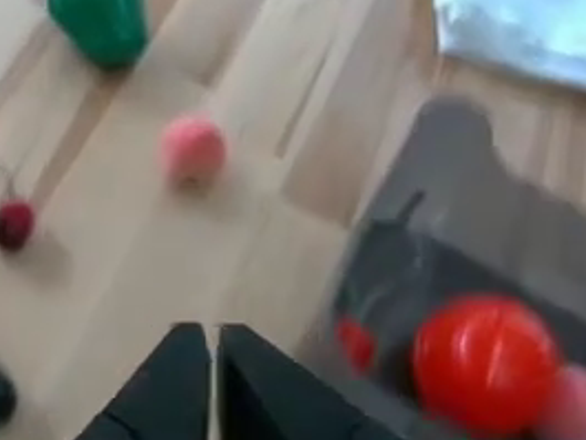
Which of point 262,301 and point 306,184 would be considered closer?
point 262,301

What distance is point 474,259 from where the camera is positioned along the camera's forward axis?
14.83 inches

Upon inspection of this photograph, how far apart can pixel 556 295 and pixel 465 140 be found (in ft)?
0.330

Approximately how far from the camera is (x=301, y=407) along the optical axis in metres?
0.078

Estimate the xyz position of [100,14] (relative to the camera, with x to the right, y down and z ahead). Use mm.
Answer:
(-95, -101, 343)

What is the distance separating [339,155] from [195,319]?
125 millimetres

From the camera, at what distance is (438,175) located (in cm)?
34.9

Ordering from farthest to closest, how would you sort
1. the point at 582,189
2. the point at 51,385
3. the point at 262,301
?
the point at 582,189 > the point at 262,301 > the point at 51,385

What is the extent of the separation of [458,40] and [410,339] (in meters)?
0.194

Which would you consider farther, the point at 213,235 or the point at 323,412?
the point at 213,235

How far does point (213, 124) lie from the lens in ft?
1.112

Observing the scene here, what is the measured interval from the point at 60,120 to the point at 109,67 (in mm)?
43

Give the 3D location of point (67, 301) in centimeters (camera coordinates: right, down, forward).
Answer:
(-9.7, 3.5, 29.7)

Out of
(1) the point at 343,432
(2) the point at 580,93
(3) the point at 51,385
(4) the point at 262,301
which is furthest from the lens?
(2) the point at 580,93

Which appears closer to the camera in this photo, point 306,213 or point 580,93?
point 306,213

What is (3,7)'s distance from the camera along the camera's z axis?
1.194ft

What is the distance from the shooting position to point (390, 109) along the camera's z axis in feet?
1.358

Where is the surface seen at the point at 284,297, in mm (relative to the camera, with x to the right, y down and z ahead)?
(-5, 36, 333)

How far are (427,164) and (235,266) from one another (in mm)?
97

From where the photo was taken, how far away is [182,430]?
0.069 m

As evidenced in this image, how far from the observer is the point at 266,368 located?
89 millimetres

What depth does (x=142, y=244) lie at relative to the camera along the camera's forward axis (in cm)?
32.3

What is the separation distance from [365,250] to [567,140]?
0.157 metres
